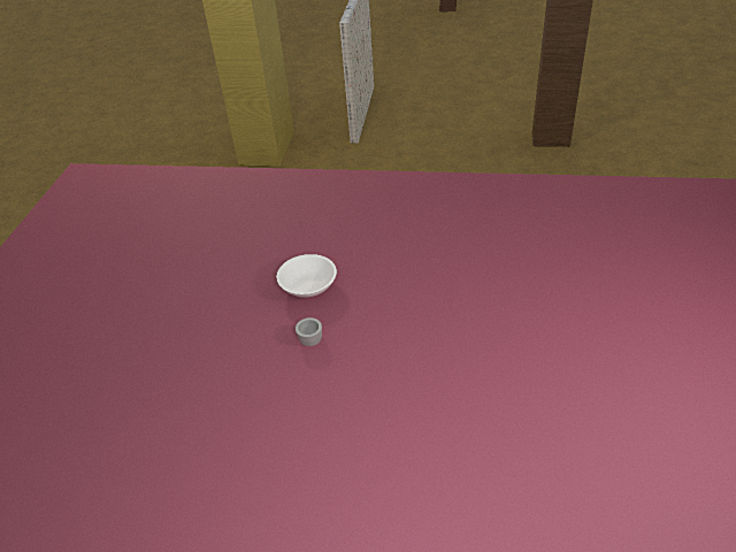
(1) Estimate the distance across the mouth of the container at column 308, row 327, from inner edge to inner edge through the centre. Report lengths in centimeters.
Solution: 2.6
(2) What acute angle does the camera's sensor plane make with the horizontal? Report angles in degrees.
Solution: 48
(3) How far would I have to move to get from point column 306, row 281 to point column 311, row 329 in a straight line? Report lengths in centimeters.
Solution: 9.7
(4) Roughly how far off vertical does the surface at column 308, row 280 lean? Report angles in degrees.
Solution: 89
